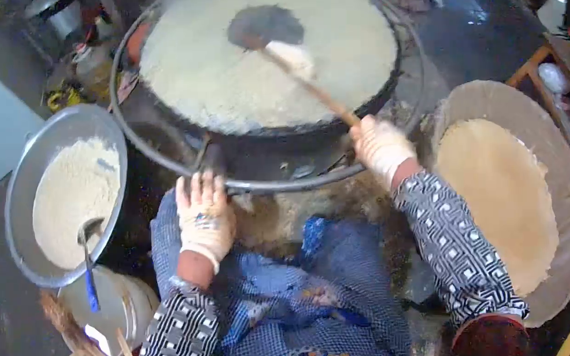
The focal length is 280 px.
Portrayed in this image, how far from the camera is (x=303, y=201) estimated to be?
1.013m

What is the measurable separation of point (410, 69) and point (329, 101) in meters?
0.916

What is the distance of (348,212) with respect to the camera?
0.991 metres

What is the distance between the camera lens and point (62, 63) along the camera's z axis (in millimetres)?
892

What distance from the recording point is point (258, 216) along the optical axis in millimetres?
981

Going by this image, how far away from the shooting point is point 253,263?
56.8 centimetres

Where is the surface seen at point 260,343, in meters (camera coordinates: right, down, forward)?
(-0.039, 0.248, 0.374)

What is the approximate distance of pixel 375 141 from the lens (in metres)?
0.427

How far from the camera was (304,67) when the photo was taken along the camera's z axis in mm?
519

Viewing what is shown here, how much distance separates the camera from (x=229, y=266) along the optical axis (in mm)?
548

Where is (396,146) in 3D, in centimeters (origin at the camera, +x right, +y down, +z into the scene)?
(17.0, -5.0, 41.0)

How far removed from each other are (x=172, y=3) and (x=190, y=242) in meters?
0.646

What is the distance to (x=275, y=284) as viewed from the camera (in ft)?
1.755

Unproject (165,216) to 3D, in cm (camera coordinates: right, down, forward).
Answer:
(-23.0, 6.9, 50.8)
